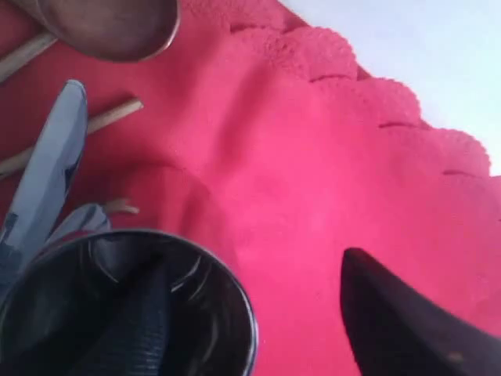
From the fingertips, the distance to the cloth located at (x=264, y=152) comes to 2.7 inches.
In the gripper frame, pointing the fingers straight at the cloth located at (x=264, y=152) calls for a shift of 0.2 inches to the right and 0.9 inches up.
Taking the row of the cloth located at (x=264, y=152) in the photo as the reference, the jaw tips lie below it.
